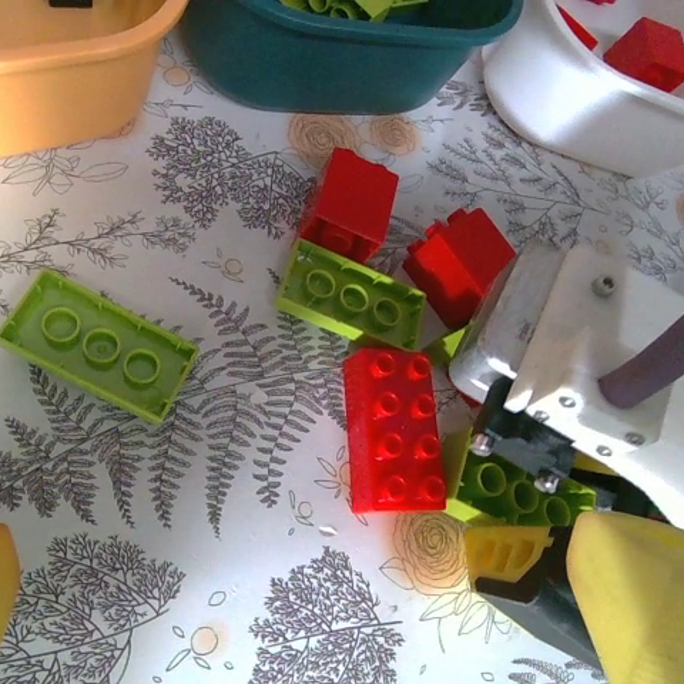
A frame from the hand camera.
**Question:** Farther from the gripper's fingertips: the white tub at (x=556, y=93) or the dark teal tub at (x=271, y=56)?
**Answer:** white tub

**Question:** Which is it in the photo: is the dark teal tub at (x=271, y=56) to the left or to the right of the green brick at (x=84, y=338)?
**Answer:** right

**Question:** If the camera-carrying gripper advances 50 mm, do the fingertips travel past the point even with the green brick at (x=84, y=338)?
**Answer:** no

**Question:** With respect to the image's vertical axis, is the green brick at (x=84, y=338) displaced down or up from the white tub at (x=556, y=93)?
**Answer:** down

